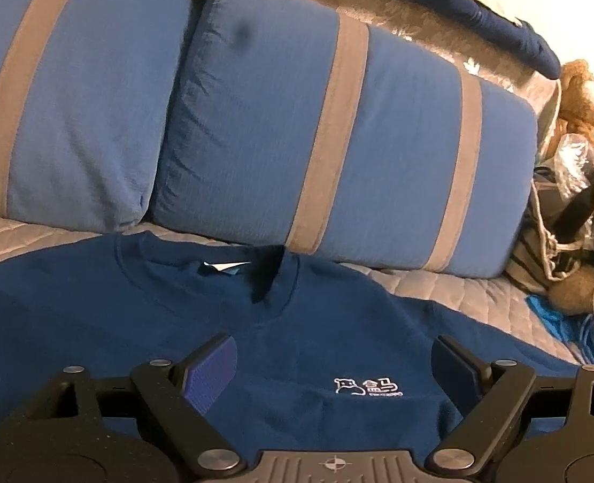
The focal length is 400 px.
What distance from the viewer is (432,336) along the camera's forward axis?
0.38 m

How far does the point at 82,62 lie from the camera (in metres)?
0.31

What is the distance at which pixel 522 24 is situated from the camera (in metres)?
0.50

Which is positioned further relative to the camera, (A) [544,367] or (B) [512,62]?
(B) [512,62]

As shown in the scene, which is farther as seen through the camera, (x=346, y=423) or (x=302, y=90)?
(x=302, y=90)

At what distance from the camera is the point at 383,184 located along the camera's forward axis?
0.45 meters

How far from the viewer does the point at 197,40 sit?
370 mm

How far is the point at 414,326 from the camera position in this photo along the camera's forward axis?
379 mm

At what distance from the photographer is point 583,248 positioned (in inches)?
19.87

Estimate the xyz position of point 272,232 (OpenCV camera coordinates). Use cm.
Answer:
(-2.6, -0.9, 43.2)

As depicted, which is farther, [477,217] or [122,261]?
[477,217]

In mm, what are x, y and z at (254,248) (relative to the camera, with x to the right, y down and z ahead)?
(-43, 7, 393)

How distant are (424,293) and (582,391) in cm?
38.7

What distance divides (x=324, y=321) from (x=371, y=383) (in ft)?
0.25

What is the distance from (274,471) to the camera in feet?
0.19

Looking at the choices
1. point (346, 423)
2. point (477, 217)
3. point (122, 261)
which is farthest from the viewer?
point (477, 217)

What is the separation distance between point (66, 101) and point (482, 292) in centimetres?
56.0

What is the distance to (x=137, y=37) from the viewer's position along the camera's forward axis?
1.116 ft

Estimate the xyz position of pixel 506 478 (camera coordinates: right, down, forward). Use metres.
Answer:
(0.033, 0.038, 0.049)

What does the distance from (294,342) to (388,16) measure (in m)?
0.47

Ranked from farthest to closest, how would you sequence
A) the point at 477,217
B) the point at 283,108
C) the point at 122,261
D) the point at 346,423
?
the point at 477,217
the point at 283,108
the point at 122,261
the point at 346,423

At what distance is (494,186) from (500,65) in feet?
0.80

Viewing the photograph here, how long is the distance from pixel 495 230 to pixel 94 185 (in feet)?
1.71
